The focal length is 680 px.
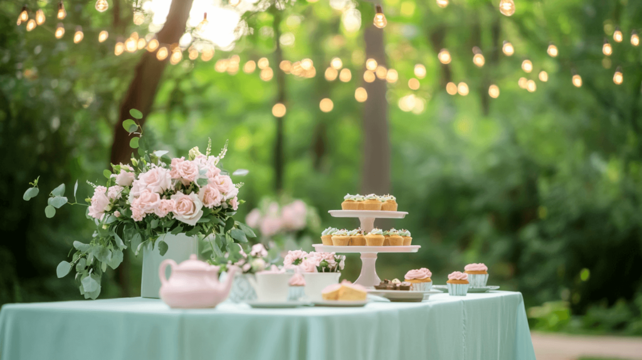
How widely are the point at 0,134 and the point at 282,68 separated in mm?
3006

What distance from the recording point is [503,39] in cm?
1108

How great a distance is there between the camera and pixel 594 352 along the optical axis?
24.8 ft

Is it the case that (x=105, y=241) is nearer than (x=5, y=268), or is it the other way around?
(x=105, y=241)

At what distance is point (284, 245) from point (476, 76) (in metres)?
5.31

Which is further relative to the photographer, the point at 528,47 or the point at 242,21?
the point at 528,47

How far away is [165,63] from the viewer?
5711 mm

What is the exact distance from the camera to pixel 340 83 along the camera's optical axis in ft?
46.8

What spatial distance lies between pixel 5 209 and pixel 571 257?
7702mm

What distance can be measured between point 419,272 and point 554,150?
27.7 feet

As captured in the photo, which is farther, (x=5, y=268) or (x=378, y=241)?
(x=5, y=268)

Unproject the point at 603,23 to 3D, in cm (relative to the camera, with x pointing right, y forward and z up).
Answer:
(382, 921, 211)

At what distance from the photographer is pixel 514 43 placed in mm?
12258

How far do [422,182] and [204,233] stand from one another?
35.2 feet

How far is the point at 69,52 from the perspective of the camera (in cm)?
638

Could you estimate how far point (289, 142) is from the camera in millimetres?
15211

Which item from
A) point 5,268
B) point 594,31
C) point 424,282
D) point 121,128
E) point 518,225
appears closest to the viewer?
point 424,282

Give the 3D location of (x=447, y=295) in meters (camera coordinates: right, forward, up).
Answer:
(0.58, 3.09, -0.52)

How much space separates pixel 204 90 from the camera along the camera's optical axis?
7035 millimetres

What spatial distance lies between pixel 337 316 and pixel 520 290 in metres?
9.45

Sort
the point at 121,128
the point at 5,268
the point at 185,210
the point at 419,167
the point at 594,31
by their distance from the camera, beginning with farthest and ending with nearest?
the point at 419,167
the point at 594,31
the point at 5,268
the point at 121,128
the point at 185,210

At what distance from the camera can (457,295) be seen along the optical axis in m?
3.08

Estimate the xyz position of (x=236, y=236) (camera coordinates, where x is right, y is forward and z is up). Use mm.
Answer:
(-336, 2695, -224)
